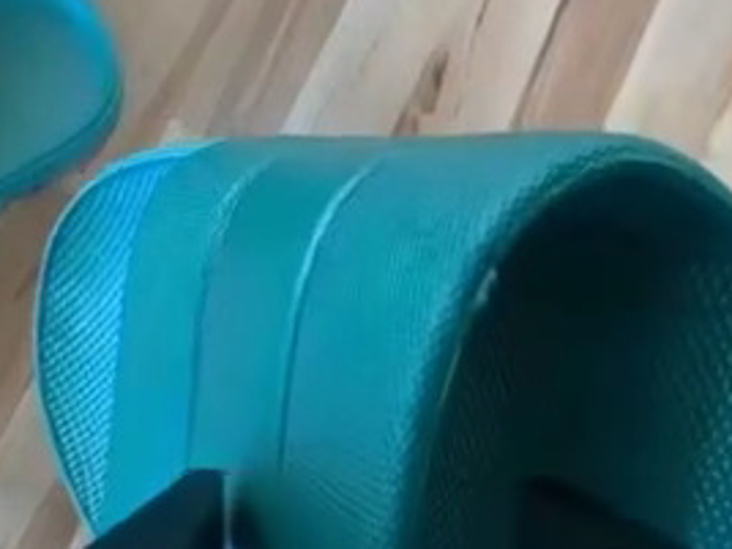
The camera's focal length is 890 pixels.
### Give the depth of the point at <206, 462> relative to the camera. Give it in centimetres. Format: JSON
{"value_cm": 10.9}

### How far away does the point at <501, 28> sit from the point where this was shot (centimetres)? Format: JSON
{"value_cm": 43.1}

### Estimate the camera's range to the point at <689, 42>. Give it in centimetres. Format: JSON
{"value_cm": 45.4}

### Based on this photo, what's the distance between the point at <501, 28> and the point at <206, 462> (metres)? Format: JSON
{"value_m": 0.360}

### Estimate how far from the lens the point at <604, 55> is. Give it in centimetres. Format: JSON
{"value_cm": 44.1}

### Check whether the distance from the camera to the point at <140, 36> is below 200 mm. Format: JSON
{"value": false}

